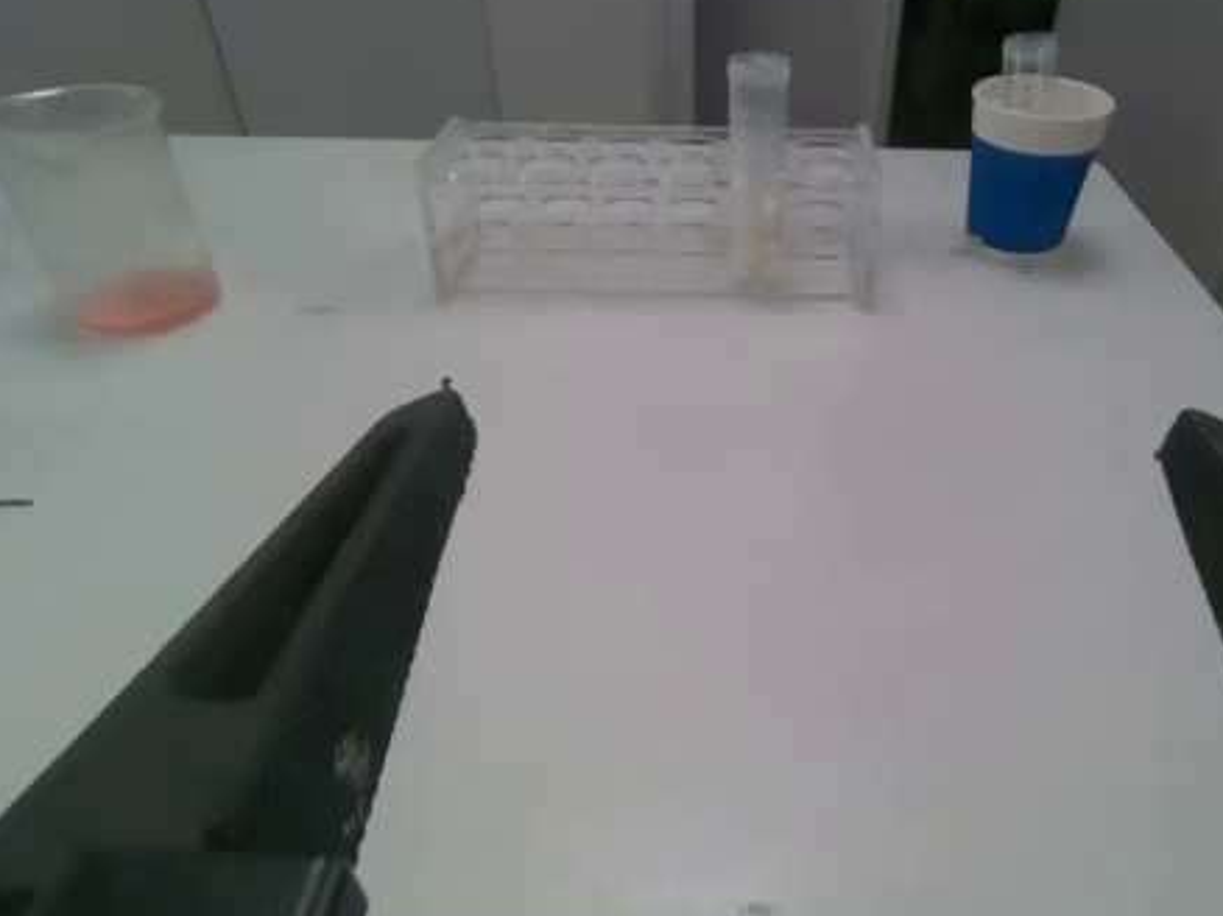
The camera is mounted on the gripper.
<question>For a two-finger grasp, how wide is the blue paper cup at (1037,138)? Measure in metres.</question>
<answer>0.063</answer>
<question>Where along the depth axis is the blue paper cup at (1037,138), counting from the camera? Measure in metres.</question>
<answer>0.490</answer>
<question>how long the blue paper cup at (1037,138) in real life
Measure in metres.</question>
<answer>0.100</answer>
